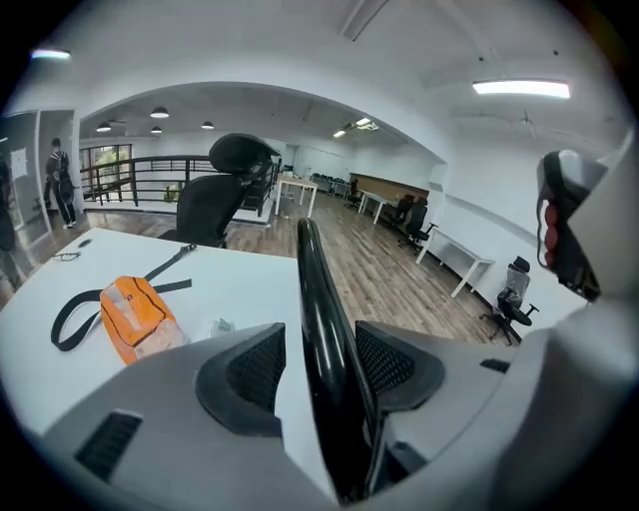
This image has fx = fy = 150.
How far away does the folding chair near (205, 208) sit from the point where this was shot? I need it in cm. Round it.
Estimated at 42 cm.
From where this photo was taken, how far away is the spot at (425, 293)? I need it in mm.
Roughly 1756 mm from the viewpoint.
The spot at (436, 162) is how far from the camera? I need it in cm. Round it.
I'd estimate 261 cm.
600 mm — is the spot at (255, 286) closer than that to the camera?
Yes.
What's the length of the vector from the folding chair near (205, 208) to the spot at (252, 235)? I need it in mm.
Approximately 1743 mm.
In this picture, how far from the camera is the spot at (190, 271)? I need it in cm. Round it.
28 cm, roughly.
